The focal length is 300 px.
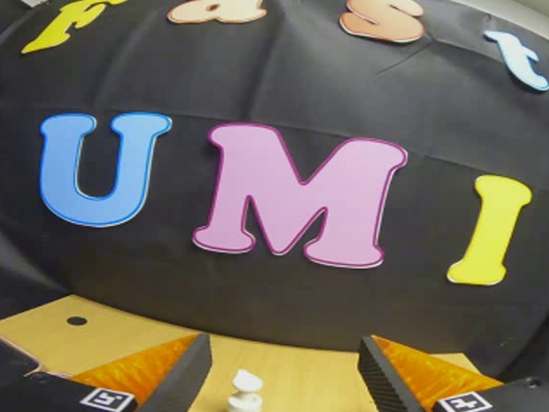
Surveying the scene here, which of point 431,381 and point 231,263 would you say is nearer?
point 431,381

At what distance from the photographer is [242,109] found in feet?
1.780

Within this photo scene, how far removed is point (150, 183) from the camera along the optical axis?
57.4cm

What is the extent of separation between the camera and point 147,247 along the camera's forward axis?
1.979 feet

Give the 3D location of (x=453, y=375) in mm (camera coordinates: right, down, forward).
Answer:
(71, 73, 80)

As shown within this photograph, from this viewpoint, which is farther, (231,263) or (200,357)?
(231,263)

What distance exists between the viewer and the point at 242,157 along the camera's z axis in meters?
0.546

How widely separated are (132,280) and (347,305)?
501mm

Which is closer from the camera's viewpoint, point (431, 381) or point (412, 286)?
point (431, 381)

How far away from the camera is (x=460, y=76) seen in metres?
0.499

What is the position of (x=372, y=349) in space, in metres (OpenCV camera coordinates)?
(0.046, 0.075, 0.118)

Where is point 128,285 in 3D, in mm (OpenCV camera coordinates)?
(-358, 209, 628)

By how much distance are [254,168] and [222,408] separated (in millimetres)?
519

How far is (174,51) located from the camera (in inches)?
21.07

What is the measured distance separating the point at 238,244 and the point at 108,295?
41.2cm

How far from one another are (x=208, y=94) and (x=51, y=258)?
593mm

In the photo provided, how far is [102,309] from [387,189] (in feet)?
2.658

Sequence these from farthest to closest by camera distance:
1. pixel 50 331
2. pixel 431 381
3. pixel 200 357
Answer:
pixel 50 331, pixel 200 357, pixel 431 381

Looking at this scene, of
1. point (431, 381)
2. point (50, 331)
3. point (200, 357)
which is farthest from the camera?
point (50, 331)

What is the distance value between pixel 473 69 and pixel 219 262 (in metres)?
0.793

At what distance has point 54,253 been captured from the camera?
57.8 centimetres

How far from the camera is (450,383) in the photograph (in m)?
0.074

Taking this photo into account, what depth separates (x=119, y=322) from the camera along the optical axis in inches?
25.16
